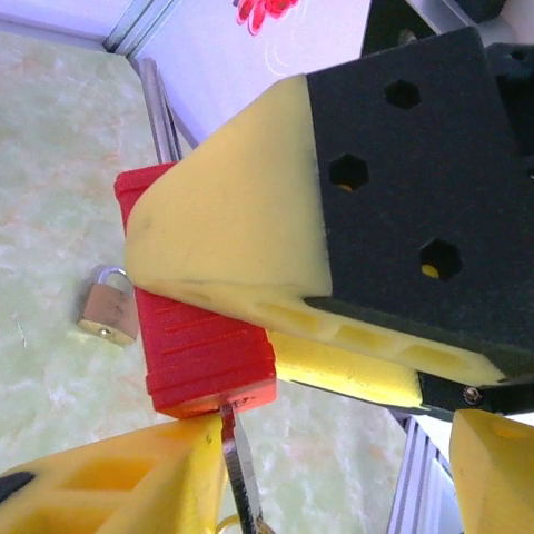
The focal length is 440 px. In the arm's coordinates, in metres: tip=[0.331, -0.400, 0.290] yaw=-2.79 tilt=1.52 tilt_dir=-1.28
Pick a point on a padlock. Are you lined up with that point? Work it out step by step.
Padlock: at (110, 310)
Spot straight below the gripper: (338, 403)
Gap right in the image ≈ -0.016 m
Gap up in the image ≈ 0.216 m
Image right, in the arm's axes = (cos(yaw), sin(yaw)) = (cos(-2.79), sin(-2.79)) = (-0.939, -0.344)
Image up, in the arm's axes = (-sin(yaw), cos(yaw)) = (0.344, -0.939)
Move = gap right · image right + gap up · image up = -0.016 · (-0.939, -0.344) + 0.216 · (0.344, -0.939) = (0.089, -0.197) m
Target = tip + move = (0.331, -0.400) + (0.089, -0.197) = (0.420, -0.597) m
Length of the move = √(0.089² + (-0.197)²) = 0.216 m
Lined up (within 0.02 m)? 0.216 ≥ 0.02, so no
